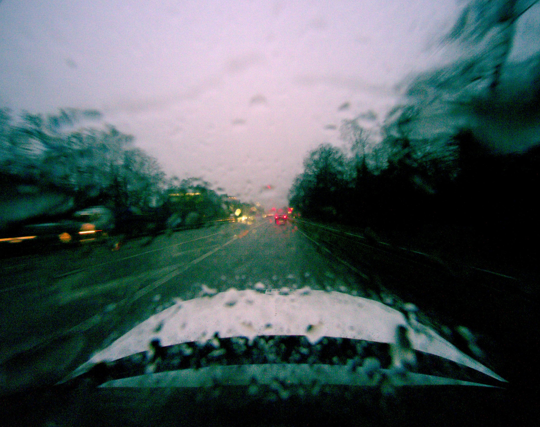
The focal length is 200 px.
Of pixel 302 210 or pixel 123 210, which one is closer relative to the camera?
pixel 123 210

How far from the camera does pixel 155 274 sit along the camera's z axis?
555 cm

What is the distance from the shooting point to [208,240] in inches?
504

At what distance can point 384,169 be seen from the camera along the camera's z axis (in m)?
20.2

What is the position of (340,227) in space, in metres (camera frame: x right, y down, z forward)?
(6.91, 1.55, 21.09)

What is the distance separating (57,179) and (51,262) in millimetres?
30225

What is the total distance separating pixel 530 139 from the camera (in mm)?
8513

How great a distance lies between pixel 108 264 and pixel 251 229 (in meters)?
13.8

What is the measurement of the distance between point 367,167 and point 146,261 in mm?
45758

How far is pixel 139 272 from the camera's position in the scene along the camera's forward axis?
19.1 ft

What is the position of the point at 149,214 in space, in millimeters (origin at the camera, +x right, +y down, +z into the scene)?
(-21123, 408, 34387)

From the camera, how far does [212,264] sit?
6485mm

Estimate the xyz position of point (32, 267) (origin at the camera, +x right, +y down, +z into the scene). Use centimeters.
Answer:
(-934, 209, 783)

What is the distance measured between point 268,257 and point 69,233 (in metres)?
14.8

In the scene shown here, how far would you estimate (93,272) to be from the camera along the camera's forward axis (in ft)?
20.0

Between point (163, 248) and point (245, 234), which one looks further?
point (245, 234)

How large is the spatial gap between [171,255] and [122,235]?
1271cm

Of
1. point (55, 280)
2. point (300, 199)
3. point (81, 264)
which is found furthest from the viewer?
point (300, 199)

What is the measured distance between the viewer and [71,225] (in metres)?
16.8

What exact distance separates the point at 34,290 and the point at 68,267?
291 cm

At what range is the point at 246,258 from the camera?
7.24m

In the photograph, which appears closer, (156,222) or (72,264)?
(72,264)

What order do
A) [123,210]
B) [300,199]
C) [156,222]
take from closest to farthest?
[123,210] → [156,222] → [300,199]
